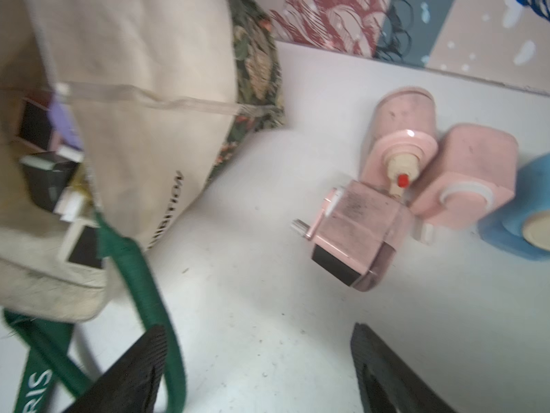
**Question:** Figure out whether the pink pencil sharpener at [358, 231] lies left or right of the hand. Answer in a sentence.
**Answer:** The side of the gripper that the pink pencil sharpener at [358, 231] is on is the right.

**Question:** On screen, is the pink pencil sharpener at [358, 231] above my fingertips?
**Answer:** Yes.

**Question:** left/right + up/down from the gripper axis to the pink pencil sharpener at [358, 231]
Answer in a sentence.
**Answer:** The in-plane displacement from the gripper axis to the pink pencil sharpener at [358, 231] amounts to 8.6 cm right and 2.3 cm down.

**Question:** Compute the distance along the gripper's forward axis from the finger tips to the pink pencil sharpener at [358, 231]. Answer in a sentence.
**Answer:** Measured along the approach axis, the fingertips are short of the pink pencil sharpener at [358, 231] by 11.1 cm.

